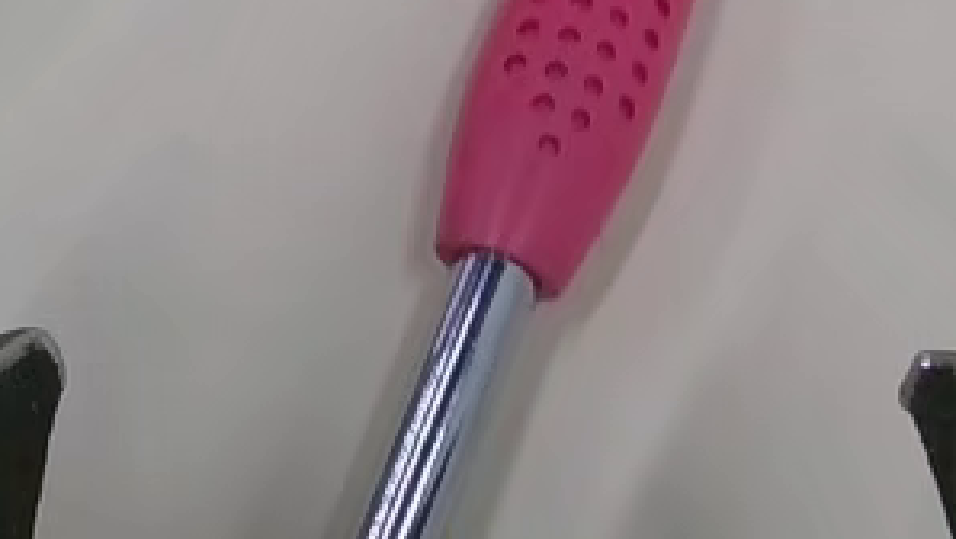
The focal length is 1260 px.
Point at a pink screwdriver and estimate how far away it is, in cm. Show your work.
Position in the image: (591, 20)
Opposite edges: (457, 138), (617, 196)
Span in the image = sqrt((617 - 457)**2 + (196 - 138)**2) = 170 px
Real span ~ 1.9 cm
Distance from the camera = focal length * real span / span in the image = 1260 * 1.9 / 170 = 14.1 cm
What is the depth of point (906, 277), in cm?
14.3
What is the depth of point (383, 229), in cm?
14.2
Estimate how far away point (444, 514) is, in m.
0.127
